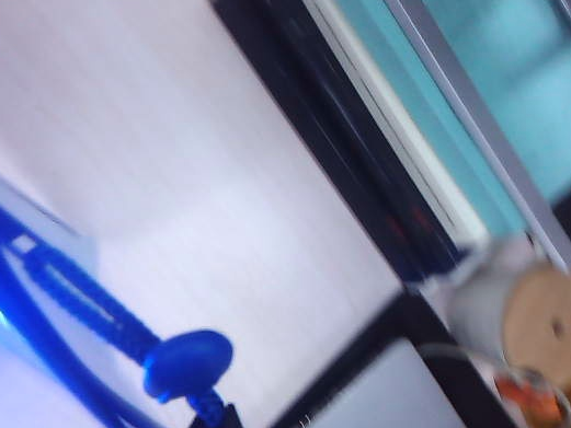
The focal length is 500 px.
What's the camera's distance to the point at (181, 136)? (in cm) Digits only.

36.1

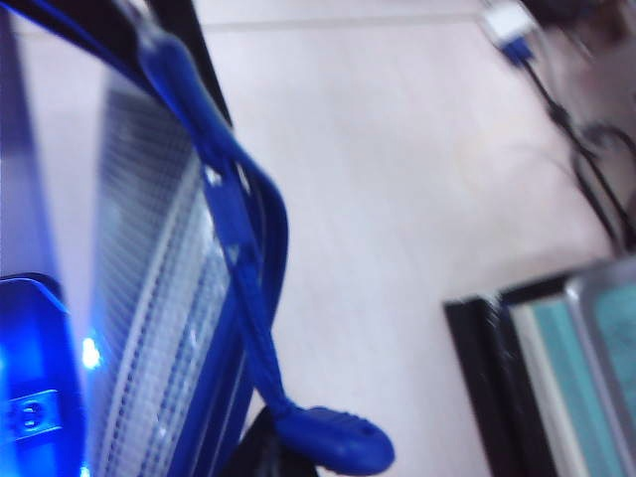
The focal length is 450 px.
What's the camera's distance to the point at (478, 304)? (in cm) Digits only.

41.7

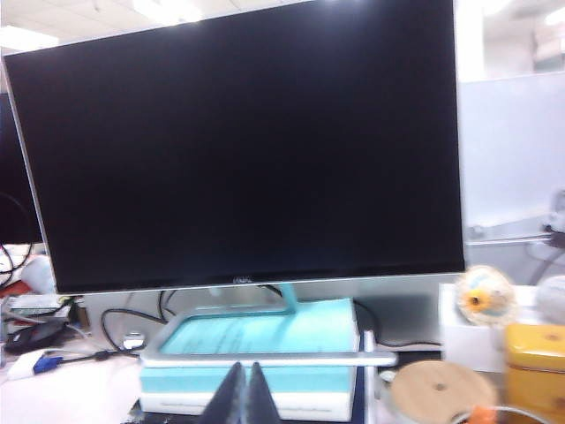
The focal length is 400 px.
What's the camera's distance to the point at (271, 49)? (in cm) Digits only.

44.3

